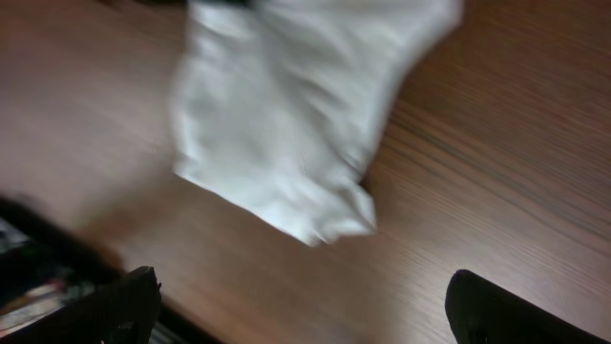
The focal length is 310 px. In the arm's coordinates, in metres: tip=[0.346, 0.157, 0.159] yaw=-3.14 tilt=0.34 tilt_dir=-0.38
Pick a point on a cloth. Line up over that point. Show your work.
Cloth: pixel (296, 65)
Spot straight below the gripper: (370, 154)
Error right in the picture ≈ -0.063 m
Error up in the picture ≈ 0.068 m
Picture right, in the arm's axes = (cos(yaw), sin(yaw)) = (cos(-3.14), sin(-3.14)) = (-1.000, -0.002)
Picture up, in the arm's axes = (-sin(yaw), cos(yaw)) = (0.002, -1.000)
Move = error right × picture right + error up × picture up = -0.063 × (-1.000, -0.002) + 0.068 × (0.002, -1.000) = (0.063, -0.068) m
Target = tip + move = (0.346, 0.157) + (0.063, -0.068) = (0.409, 0.089) m
Length of the move = √(0.063² + (-0.068)²) = 0.093 m
Already lined up (within 0.02 m)? 0.093 ≥ 0.02, so no
